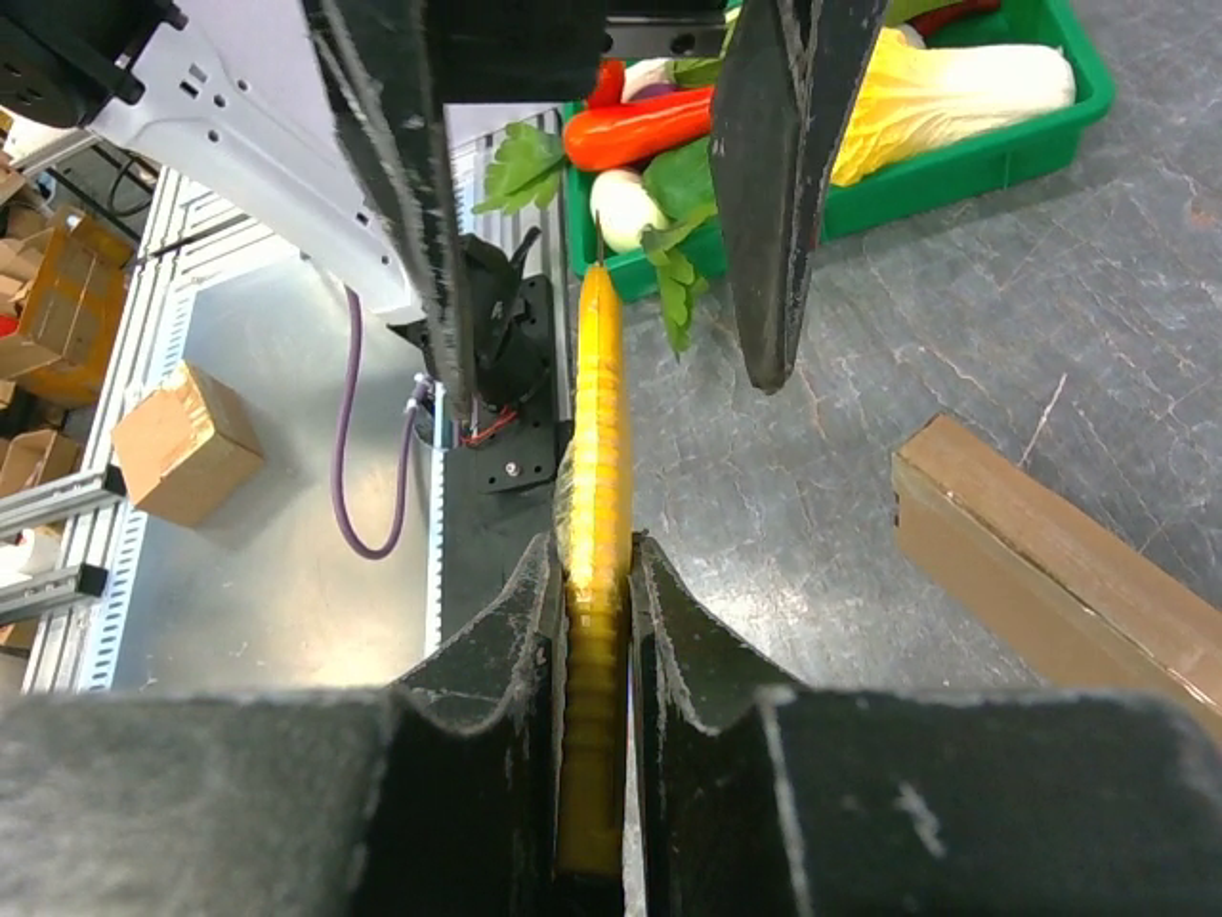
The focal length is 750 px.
How much is the width of the box @ (184,444)?
About 13.4 centimeters, judging by the image.

The green basket @ (995,161) or the box @ (184,444), farther from camera?
I'd go with the box.

